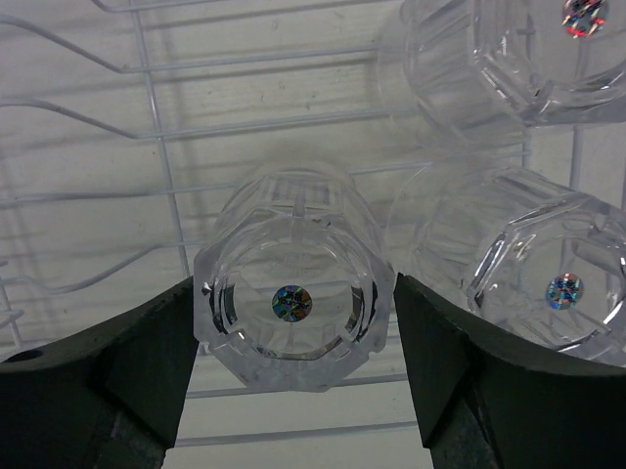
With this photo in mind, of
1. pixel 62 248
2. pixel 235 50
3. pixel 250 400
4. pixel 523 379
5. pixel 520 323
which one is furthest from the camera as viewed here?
pixel 250 400

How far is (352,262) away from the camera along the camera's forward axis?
112 millimetres

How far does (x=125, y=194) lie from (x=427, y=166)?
178 mm

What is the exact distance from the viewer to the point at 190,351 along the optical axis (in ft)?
0.42

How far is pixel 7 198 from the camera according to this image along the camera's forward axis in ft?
0.74

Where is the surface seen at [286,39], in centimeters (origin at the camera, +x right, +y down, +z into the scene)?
(-1.8, -10.5, 20.1)

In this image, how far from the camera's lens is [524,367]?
0.06m

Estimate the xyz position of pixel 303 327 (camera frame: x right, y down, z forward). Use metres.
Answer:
(-0.005, 0.028, 0.119)

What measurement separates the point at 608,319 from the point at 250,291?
12.1 cm

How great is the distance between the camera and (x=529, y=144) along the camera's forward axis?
0.22 meters

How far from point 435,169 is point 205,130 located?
0.435 feet

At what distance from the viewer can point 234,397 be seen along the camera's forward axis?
0.27 meters

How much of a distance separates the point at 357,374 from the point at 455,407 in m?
0.18

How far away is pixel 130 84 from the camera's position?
8.16 inches

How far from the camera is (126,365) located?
85 mm

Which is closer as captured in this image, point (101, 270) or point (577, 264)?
point (577, 264)

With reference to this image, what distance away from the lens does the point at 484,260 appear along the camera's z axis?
0.12 m

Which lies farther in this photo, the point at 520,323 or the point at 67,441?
the point at 520,323

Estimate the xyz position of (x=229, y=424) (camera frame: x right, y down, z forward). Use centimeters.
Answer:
(-6.5, 13.4, 27.2)

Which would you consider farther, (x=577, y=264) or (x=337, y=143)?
(x=337, y=143)

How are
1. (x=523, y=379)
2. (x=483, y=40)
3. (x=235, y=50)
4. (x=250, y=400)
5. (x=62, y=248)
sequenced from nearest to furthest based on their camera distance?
(x=523, y=379)
(x=483, y=40)
(x=235, y=50)
(x=62, y=248)
(x=250, y=400)

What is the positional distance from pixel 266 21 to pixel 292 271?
15.1 cm

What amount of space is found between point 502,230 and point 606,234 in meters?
0.04
